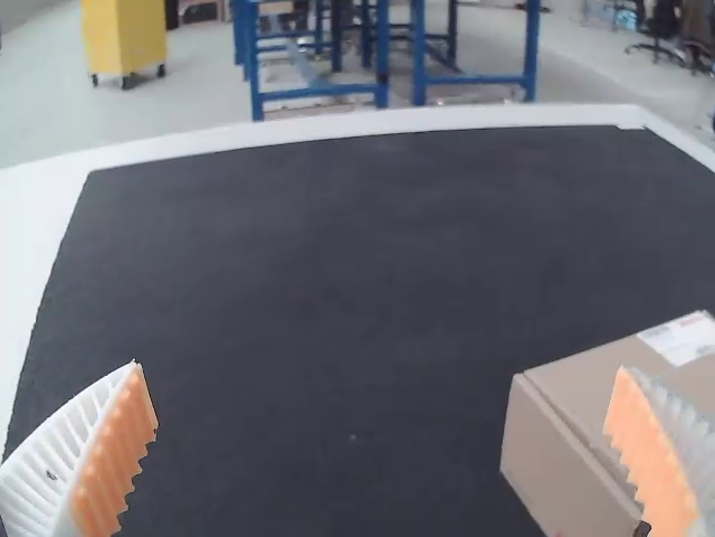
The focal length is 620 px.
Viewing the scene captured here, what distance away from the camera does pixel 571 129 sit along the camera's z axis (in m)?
1.016

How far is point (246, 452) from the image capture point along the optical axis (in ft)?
1.354

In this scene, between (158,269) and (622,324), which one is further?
(158,269)

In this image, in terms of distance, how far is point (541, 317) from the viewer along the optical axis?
0.553 m

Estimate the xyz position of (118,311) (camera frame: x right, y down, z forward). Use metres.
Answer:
(-0.260, 0.031, 0.551)

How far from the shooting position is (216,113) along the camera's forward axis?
312.7 centimetres

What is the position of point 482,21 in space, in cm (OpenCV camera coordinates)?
(92.5, -246.1, 537.7)

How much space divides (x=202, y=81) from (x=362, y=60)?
1064mm

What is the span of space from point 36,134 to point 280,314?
3.353 metres

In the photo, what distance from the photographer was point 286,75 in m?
3.469

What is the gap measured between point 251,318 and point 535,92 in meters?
3.421

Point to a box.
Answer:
(602, 431)

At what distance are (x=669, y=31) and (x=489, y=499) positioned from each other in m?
5.927

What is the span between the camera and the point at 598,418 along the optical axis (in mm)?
313

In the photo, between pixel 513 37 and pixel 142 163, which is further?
pixel 513 37

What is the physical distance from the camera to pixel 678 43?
4.916m

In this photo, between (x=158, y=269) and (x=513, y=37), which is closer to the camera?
(x=158, y=269)

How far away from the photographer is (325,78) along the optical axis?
3.441 metres
